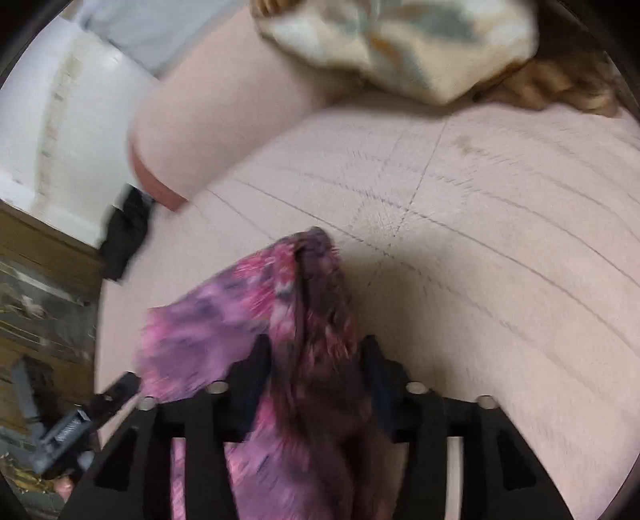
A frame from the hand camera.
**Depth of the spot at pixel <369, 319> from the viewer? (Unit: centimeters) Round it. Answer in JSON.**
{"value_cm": 16}

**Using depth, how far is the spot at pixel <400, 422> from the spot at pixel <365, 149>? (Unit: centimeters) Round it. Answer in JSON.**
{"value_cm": 22}

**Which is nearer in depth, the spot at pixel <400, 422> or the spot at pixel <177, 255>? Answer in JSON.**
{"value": "spot at pixel <400, 422>"}

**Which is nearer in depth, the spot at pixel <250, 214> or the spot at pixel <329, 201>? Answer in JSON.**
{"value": "spot at pixel <329, 201>"}

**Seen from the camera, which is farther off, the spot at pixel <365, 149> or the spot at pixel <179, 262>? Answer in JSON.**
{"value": "spot at pixel <179, 262>"}

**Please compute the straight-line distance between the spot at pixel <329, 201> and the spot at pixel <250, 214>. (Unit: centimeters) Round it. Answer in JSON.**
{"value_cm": 11}

